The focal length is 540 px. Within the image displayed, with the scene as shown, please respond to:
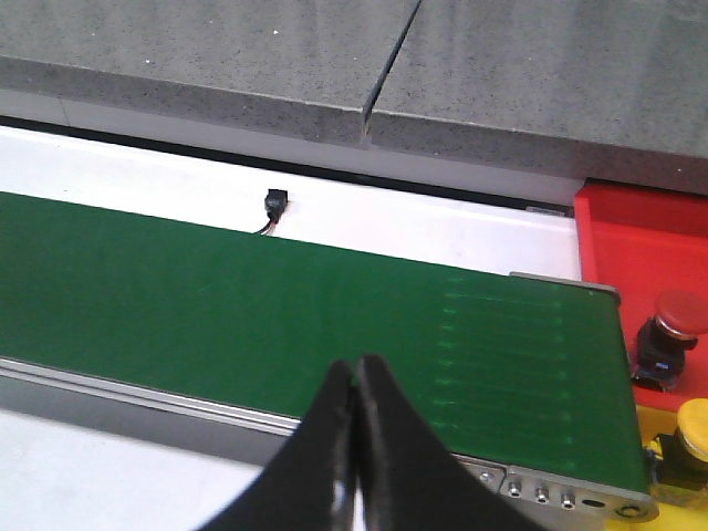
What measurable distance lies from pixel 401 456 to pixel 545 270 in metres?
0.468

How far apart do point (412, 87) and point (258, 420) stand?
377mm

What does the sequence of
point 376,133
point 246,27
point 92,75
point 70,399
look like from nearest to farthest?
point 70,399
point 376,133
point 92,75
point 246,27

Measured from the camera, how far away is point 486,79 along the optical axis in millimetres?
580

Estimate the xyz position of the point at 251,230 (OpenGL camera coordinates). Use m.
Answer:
(-0.100, 0.022, -0.546)

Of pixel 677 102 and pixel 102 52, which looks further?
pixel 102 52

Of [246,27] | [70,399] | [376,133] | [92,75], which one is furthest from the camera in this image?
[246,27]

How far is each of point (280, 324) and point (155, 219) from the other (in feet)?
0.498

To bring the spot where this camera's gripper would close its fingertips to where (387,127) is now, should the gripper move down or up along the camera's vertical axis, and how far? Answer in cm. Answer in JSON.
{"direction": "up", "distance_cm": 15.5}

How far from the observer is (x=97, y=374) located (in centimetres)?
33.7

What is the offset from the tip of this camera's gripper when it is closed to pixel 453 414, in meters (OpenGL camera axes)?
(0.057, -0.064, -0.206)

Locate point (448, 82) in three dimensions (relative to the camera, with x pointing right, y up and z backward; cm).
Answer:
(10.2, 17.9, -57.4)

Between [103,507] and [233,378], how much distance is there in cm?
12.0

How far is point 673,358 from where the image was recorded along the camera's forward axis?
391 millimetres

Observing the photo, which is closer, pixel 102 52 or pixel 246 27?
pixel 102 52

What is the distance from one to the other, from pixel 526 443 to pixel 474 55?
455mm

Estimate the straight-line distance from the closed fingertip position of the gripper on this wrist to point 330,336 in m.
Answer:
0.246

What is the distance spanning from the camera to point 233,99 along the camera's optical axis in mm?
556

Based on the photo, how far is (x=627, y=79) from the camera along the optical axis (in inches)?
23.20

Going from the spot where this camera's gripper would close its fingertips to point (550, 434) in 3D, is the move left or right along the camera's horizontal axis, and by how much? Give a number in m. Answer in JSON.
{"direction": "right", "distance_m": 0.112}

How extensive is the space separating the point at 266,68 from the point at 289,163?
0.339 feet

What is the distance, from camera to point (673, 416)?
371 mm

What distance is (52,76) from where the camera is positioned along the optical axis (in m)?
0.597

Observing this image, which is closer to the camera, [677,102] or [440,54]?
[677,102]

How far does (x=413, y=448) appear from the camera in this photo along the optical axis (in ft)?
0.255

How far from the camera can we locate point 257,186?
1.958 ft

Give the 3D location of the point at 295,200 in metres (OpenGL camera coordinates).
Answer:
(-0.059, 0.055, -0.580)
